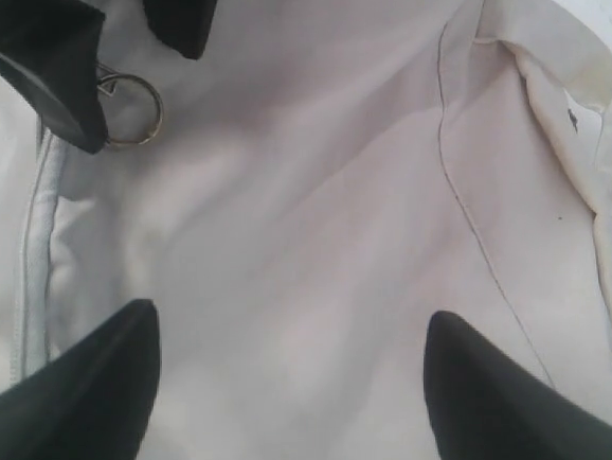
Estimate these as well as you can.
Input: Is the spot at pixel 603,6 or is the spot at pixel 319,308 the farther one from the camera?
Output: The spot at pixel 603,6.
Input: From the camera, how far is the spot at pixel 343,448?
Output: Approx. 22.6 centimeters.
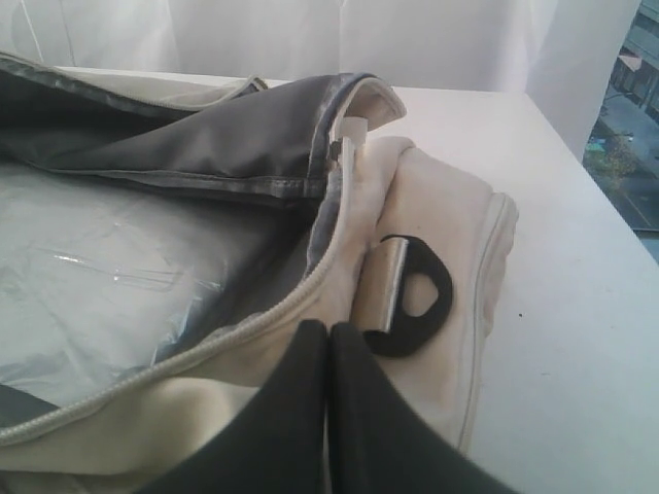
Input: Is the spot at pixel 577,200 or is the spot at pixel 594,50 the farther one from the camera?
Output: The spot at pixel 594,50.
Input: From the camera, how far is the spot at pixel 404,442?
Output: Approx. 7.2 centimeters.
